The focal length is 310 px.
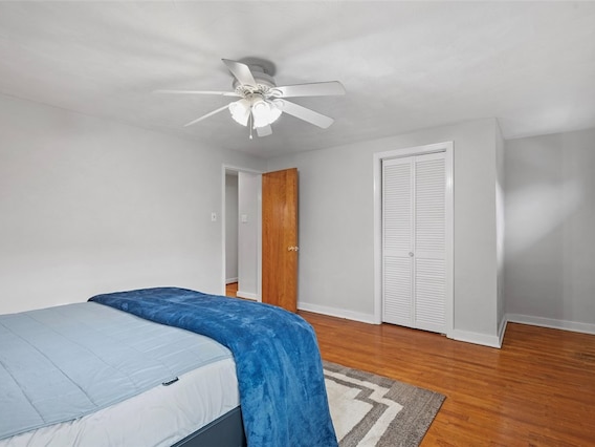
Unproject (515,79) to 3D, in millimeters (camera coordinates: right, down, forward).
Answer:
(1727, -1139, 2470)

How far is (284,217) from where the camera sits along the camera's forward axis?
4753 millimetres

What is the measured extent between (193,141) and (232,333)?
327 centimetres

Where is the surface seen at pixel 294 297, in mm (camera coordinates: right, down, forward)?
(-42, 1122, 4714)

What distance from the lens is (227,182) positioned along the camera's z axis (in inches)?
291

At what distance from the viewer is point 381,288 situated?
13.6 ft

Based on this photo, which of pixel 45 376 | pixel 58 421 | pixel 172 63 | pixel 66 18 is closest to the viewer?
pixel 58 421

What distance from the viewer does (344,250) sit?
4.45m

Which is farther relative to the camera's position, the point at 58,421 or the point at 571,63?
the point at 571,63

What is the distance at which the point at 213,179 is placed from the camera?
4.36 metres

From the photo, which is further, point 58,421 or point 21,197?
point 21,197

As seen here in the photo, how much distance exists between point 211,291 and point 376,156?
2.90 m

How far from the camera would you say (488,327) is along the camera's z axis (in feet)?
11.0

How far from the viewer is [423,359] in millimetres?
3005

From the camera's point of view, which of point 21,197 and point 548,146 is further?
point 548,146

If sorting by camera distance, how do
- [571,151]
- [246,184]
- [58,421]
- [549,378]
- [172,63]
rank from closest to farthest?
[58,421], [172,63], [549,378], [571,151], [246,184]

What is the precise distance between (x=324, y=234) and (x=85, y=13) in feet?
11.8

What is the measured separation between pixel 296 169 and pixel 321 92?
2785mm

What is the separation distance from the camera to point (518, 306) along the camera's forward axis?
4248mm

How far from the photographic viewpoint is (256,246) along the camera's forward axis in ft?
18.3

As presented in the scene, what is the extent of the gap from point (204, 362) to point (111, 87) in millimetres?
2463

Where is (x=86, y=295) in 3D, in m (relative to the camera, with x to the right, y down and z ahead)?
(-2.17, 0.74, 3.18)

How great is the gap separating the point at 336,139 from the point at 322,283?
2101 mm
